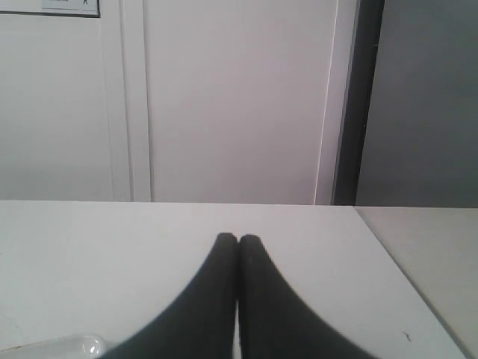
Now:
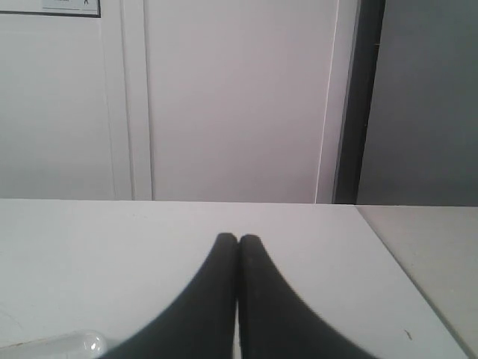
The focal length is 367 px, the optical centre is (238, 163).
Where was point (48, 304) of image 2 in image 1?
[47, 306]
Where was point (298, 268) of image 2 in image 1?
[297, 270]
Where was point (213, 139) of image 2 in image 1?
[212, 140]
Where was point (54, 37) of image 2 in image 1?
[53, 38]
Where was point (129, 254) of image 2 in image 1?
[128, 256]
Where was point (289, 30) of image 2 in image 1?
[288, 31]
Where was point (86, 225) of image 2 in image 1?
[84, 226]
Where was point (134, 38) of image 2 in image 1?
[132, 39]
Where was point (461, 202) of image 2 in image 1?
[460, 203]
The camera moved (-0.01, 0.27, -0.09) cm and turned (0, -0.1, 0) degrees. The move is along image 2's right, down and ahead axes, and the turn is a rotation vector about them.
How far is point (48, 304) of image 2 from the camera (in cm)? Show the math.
Same point in image 1: (47, 306)
Lens distortion: small
With the camera's turn undone = (47, 306) rotated by (0, 0.1, 0) degrees = (48, 306)
Parallax in y = 306 − 304 = 2 px, too small to triangulate
Depth by eye ≈ 47.0 cm
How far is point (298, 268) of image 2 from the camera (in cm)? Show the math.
Same point in image 1: (297, 270)
Lens distortion: small
With the camera's turn undone = (297, 270) rotated by (0, 0.1, 0) degrees = (298, 270)
Parallax in y = 270 − 268 = 2 px, too small to triangulate
Depth by eye ≈ 55.7 cm
